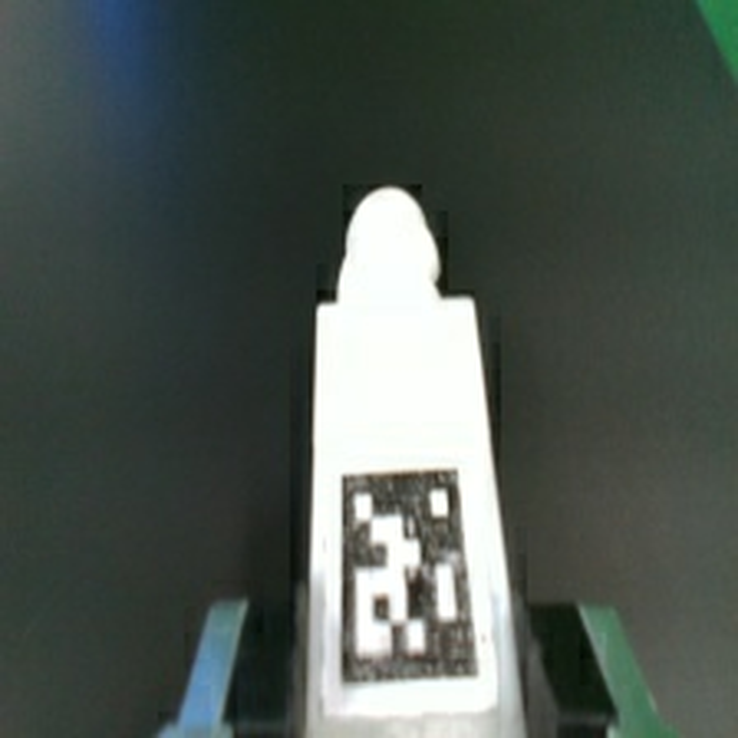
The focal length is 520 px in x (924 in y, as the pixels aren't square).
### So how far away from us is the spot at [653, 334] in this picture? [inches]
5.5 in

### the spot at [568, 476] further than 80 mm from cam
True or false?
True

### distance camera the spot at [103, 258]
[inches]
5.8 in

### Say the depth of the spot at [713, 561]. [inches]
4.5 in

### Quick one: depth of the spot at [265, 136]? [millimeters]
170 mm

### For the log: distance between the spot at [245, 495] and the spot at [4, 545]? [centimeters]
5.2 cm

